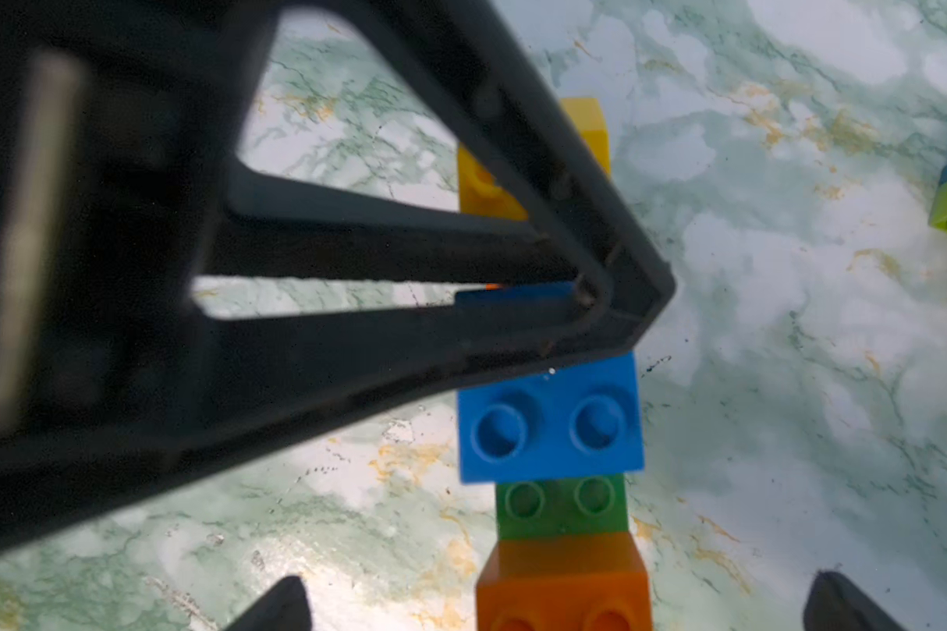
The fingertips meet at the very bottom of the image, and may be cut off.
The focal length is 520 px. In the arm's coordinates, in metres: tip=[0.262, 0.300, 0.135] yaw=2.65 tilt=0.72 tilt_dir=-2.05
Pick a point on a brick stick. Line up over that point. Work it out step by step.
Brick stick: at (551, 423)
Where the gripper would land: (548, 605)
Error right in the image ≈ 0.001 m
Error up in the image ≈ 0.029 m
Image right, in the arm's axes = (cos(yaw), sin(yaw)) = (cos(2.65), sin(2.65)) = (-0.882, 0.472)
Image up, in the arm's axes = (-sin(yaw), cos(yaw)) = (-0.472, -0.882)
Move = error right × image right + error up × image up = 0.001 × (-0.882, 0.472) + 0.029 × (-0.472, -0.882) = (-0.015, -0.025) m
Goal = tip + move = (0.262, 0.300) + (-0.015, -0.025) = (0.247, 0.275) m
Distance to move = √((-0.015)² + (-0.025)²) = 0.029 m
Lined up already (within 0.02 m)? 0.029 ≥ 0.02, so no
